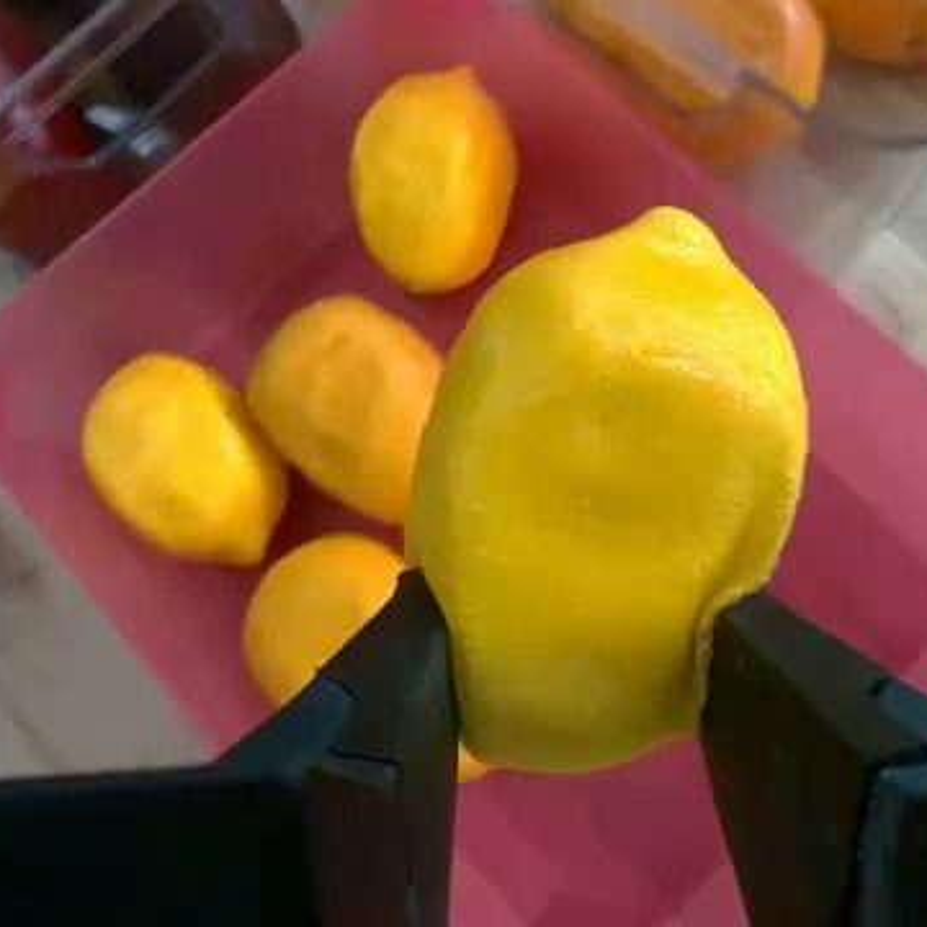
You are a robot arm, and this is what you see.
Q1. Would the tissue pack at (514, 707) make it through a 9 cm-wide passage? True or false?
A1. There isn't a tissue pack in this view.

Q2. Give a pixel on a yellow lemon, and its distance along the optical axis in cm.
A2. (606, 490), 9.0 cm

